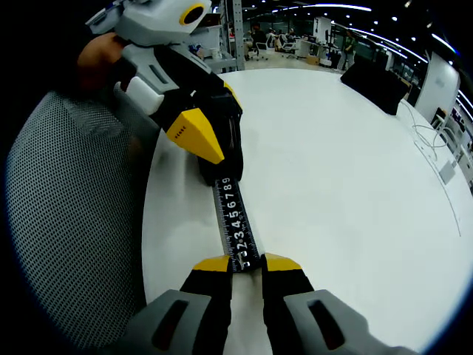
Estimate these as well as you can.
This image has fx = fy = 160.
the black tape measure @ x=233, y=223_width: 2.4 cm
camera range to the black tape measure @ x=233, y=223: 13.3 cm
